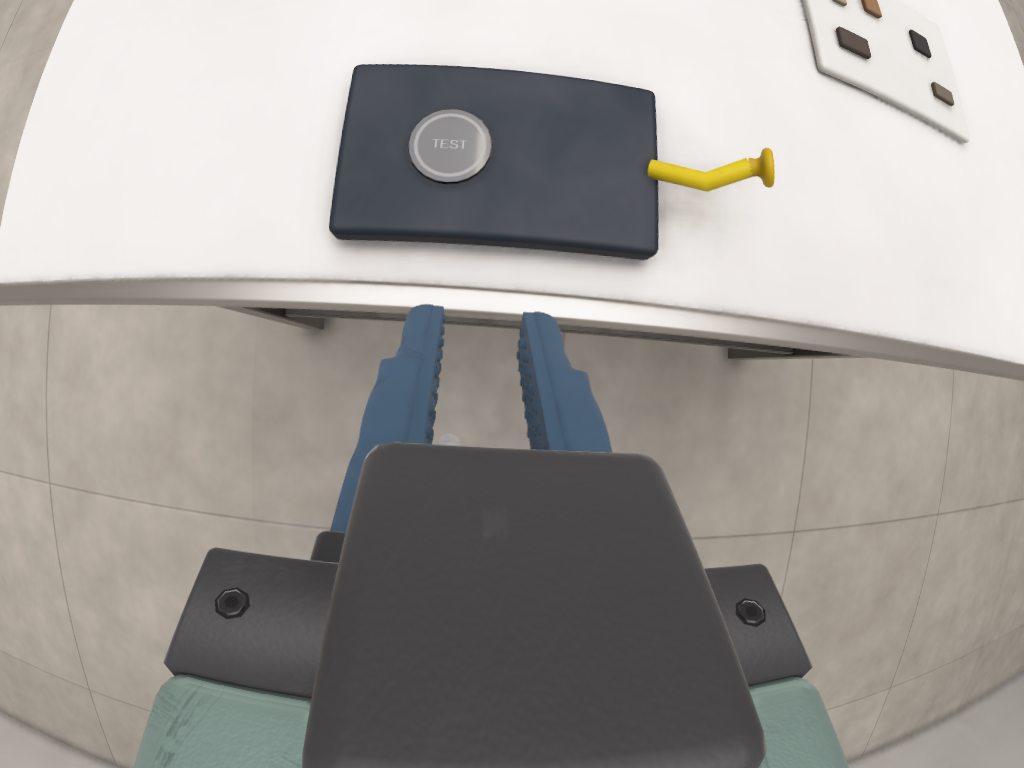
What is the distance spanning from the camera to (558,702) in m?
0.029

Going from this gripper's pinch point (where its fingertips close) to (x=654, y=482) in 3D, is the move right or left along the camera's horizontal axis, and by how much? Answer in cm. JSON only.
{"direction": "right", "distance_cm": 2.4}

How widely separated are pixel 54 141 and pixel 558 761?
15.82 inches

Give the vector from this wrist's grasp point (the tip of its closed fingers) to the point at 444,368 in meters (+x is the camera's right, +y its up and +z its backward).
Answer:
(-0.117, 0.012, -0.792)

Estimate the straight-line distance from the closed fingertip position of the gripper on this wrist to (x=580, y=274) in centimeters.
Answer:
10.2

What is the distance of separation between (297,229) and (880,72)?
0.414m

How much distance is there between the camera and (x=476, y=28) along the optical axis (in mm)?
241

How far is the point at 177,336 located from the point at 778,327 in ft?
3.474

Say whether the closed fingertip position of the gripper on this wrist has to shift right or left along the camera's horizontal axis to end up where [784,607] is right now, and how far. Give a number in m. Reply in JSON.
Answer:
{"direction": "right", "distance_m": 0.048}

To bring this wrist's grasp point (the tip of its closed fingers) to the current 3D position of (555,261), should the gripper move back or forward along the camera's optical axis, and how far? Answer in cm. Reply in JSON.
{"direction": "forward", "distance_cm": 8.2}

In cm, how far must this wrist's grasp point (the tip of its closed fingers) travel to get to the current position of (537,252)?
9.7

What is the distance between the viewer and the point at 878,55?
261mm

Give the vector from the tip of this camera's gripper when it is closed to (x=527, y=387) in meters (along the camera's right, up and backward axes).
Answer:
(0.014, -0.018, 0.029)

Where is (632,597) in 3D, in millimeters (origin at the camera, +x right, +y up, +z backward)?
(9, -16, -37)

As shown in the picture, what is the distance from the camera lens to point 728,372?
3.346ft

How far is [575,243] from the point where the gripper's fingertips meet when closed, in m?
0.091

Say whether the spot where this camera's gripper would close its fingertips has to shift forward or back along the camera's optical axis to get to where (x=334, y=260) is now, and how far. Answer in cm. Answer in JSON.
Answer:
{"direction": "forward", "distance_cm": 7.1}

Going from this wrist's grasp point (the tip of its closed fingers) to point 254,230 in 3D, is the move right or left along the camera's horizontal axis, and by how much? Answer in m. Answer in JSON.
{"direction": "left", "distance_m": 0.123}

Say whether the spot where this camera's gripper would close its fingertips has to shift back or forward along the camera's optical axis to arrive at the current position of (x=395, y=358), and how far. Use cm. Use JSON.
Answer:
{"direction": "back", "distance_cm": 4.0}

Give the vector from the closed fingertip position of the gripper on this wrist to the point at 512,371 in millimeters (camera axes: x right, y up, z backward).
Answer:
(11, 6, -805)
